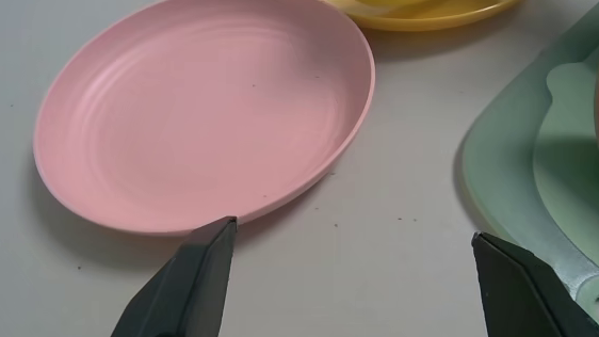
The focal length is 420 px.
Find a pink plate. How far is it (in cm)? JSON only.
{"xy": [215, 102], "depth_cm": 26.9}
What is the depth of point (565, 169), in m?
0.214
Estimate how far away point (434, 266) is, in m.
0.200
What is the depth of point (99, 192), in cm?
23.1
